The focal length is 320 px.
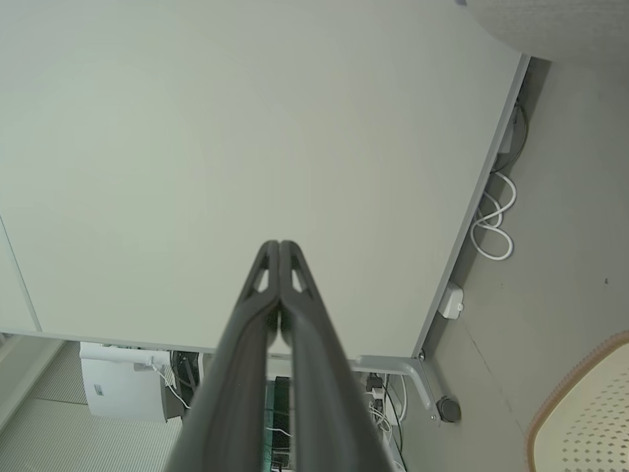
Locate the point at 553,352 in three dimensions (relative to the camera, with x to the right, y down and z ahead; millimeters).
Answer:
(446, 218, 629)

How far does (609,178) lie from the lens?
54.5 cm

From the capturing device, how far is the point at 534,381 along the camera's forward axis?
2.179 feet

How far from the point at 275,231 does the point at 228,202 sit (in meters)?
0.134

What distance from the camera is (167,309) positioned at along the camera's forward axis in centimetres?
89.6

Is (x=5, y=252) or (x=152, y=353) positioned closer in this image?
(x=5, y=252)

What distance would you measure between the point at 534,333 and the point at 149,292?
3.035ft

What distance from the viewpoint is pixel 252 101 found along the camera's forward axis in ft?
2.109

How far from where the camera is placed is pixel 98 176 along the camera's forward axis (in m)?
0.690

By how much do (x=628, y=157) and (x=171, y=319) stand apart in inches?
41.77

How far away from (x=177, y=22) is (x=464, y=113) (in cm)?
59.3

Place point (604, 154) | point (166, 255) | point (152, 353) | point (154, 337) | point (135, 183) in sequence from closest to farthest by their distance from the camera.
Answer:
point (604, 154) < point (135, 183) < point (166, 255) < point (154, 337) < point (152, 353)

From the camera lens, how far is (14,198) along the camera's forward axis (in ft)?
2.281

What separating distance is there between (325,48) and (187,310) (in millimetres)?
755

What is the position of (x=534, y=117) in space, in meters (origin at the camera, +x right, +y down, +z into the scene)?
(0.467, -0.252, 0.713)

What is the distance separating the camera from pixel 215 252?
2.663 feet

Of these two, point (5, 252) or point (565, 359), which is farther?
point (5, 252)

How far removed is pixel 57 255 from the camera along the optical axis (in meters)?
0.783

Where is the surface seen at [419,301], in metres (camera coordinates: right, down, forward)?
(0.293, 0.187, 0.939)

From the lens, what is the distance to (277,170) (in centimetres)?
71.9

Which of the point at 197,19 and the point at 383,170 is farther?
the point at 383,170

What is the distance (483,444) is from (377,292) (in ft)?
1.426

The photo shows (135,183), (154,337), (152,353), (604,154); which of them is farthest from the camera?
(152,353)
